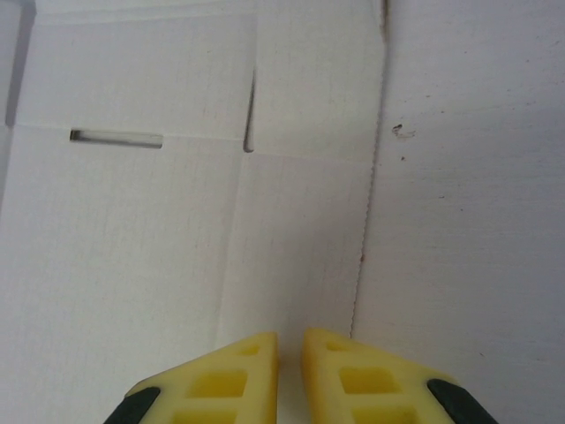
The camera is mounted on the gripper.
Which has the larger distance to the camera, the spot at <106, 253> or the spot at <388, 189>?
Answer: The spot at <106, 253>
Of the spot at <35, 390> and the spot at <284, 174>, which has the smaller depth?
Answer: The spot at <284, 174>
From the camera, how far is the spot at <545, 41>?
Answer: 7.9 cm
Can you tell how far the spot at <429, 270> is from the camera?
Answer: 8.4 cm
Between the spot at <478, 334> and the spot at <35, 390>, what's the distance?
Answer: 14.5 cm
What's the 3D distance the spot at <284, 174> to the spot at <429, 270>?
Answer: 4.6 cm
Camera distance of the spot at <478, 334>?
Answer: 7.9 cm
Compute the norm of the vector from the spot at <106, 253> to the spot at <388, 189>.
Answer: 9.4 cm
